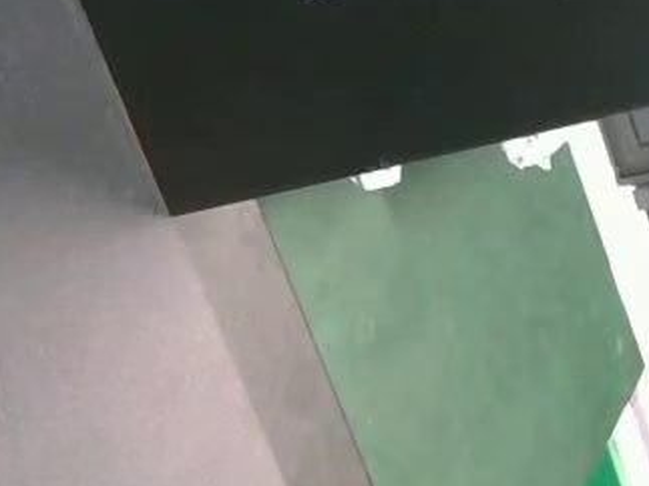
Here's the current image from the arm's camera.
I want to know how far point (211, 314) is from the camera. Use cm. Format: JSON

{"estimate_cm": 28.6}

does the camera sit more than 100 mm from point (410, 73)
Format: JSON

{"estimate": true}

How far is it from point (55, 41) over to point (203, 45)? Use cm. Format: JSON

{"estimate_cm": 4.8}

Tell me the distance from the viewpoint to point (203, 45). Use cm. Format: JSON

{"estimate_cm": 23.4}

